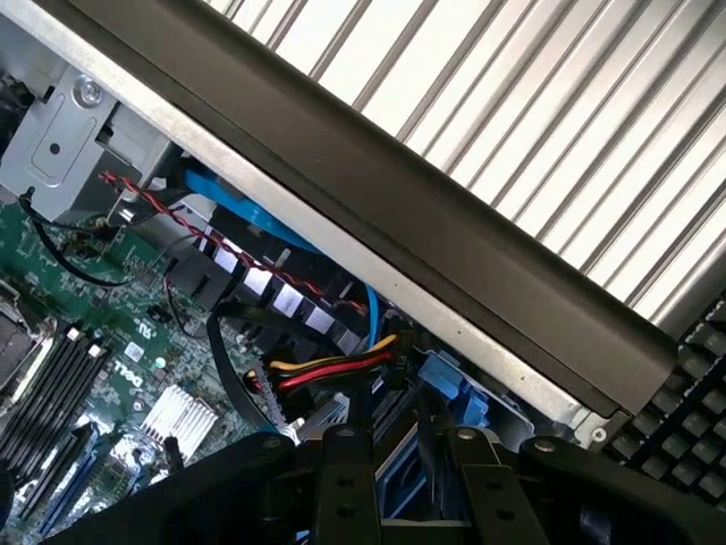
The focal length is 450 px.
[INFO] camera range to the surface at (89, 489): 35.9 cm
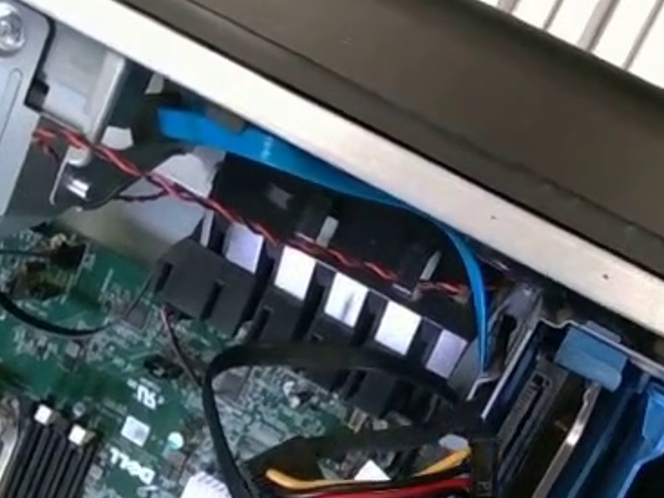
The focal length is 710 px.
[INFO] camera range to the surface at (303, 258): 25.2 cm
